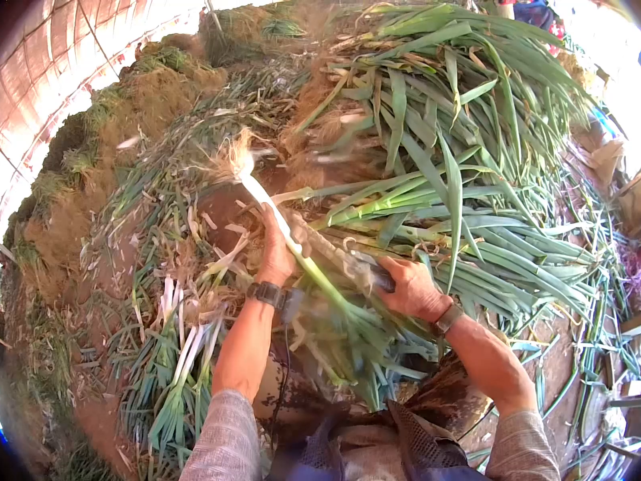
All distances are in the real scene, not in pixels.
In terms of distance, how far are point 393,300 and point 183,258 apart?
101.8 cm

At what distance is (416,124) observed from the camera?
0.495 metres

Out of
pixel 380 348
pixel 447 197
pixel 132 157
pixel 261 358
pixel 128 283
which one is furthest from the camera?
pixel 132 157

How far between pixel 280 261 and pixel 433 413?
42.4 cm

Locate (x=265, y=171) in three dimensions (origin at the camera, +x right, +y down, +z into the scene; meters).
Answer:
(-0.303, -0.377, 1.292)

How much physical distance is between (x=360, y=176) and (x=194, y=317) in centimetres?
82.4

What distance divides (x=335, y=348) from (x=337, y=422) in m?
0.435

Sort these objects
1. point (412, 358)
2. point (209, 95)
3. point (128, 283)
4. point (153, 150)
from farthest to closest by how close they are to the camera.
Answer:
1. point (209, 95)
2. point (153, 150)
3. point (128, 283)
4. point (412, 358)

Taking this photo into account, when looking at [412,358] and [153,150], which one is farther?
[153,150]

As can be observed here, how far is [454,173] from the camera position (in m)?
0.459

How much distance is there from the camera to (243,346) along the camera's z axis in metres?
0.364

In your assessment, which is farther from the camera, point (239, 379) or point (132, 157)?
point (132, 157)

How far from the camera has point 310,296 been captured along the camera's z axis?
2.984 feet

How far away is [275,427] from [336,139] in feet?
2.428

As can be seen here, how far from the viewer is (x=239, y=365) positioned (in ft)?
1.130

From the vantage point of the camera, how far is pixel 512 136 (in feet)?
1.350

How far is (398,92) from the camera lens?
482 millimetres

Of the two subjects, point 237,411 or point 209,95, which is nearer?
point 237,411

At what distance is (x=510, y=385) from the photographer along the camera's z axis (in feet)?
0.753

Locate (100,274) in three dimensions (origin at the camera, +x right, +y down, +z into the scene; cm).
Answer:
(-159.8, 23.7, 122.7)

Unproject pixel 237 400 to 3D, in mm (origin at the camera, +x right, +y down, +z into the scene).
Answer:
(-119, 225, 279)

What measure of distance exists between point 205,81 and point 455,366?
2749 mm

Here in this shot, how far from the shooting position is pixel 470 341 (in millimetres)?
315
